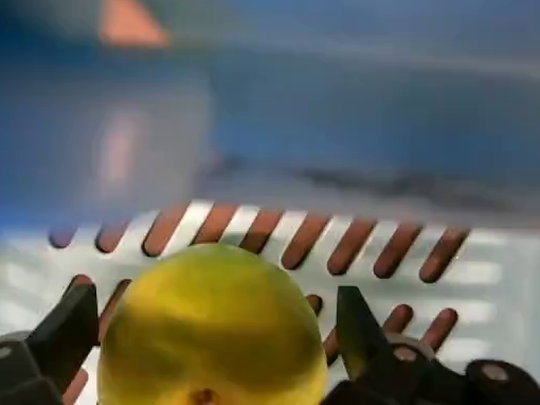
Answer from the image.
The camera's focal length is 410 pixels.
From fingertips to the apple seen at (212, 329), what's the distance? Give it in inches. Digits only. 1.2
